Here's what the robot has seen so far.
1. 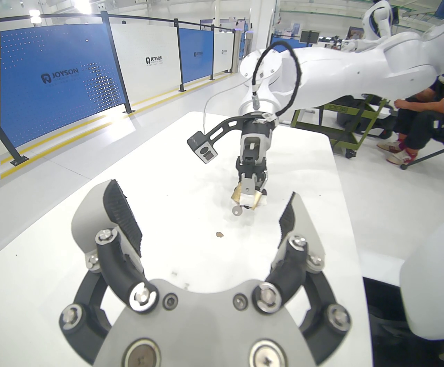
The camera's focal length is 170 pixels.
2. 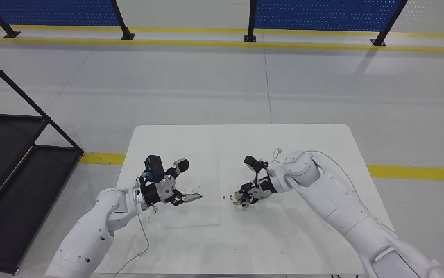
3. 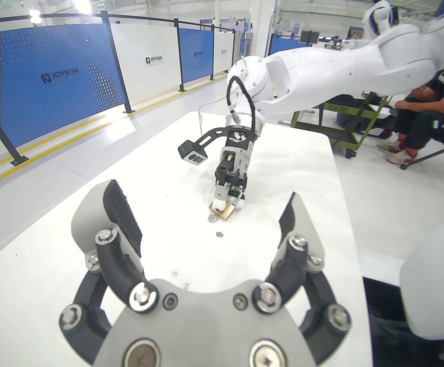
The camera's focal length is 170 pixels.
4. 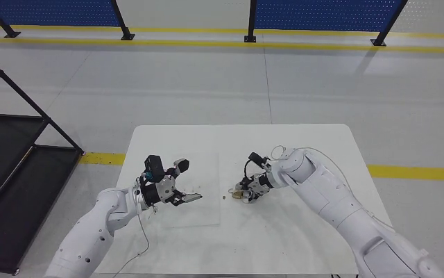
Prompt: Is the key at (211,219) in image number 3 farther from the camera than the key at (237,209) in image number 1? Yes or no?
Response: yes

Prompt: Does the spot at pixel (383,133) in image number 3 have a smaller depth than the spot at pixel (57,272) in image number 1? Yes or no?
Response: no

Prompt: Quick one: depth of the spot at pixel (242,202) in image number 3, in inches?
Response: around 13.3 inches

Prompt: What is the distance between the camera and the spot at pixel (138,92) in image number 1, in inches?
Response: around 100.2 inches

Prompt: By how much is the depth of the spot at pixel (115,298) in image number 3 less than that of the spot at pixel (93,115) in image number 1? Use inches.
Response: 73.6 inches

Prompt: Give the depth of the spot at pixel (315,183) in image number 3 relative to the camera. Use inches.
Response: around 16.5 inches

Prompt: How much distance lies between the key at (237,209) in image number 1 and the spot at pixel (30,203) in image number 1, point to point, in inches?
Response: around 62.9 inches

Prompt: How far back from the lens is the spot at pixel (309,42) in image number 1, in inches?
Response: around 143.2 inches

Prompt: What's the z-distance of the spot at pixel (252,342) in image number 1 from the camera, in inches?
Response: around 1.8 inches

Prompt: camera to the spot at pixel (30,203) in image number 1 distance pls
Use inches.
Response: around 44.1 inches

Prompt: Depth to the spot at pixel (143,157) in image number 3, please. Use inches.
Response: around 19.3 inches

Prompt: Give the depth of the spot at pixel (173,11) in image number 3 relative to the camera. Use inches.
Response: around 141.2 inches

